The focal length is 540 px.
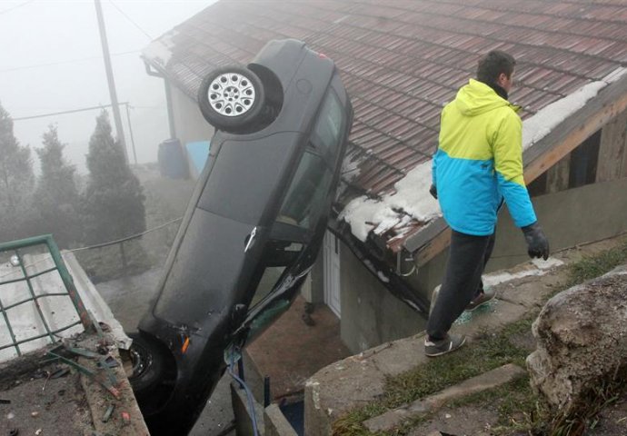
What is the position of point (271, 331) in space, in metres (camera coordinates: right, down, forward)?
(-0.61, 1.63, 7.82)

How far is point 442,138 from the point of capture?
9.70 ft

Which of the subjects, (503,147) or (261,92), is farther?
(261,92)

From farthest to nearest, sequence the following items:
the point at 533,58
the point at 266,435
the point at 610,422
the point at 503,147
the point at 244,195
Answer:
the point at 533,58, the point at 244,195, the point at 266,435, the point at 503,147, the point at 610,422

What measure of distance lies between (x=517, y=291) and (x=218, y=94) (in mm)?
3188

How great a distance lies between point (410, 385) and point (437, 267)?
201 cm

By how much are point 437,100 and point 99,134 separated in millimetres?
8988

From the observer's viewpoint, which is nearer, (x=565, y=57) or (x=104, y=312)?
(x=104, y=312)

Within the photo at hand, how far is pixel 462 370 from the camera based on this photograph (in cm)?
327

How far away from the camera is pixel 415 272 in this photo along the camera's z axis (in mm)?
5113

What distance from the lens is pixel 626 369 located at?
223 centimetres

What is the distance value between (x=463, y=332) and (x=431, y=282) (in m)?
1.39

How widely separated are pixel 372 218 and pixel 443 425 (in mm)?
2346

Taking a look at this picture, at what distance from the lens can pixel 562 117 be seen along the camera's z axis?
4.62 metres

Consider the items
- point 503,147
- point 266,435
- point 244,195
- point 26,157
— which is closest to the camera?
point 503,147

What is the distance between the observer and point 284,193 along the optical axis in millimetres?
4996

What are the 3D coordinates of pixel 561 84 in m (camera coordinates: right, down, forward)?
(2.32, -1.25, 5.10)

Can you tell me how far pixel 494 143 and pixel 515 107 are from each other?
316mm

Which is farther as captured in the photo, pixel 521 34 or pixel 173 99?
pixel 173 99

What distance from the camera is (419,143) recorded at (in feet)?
17.9

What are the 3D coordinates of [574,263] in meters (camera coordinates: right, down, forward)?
(2.16, 0.38, 4.50)

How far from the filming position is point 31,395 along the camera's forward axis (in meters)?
2.97

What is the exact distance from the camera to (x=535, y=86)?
5.30 metres
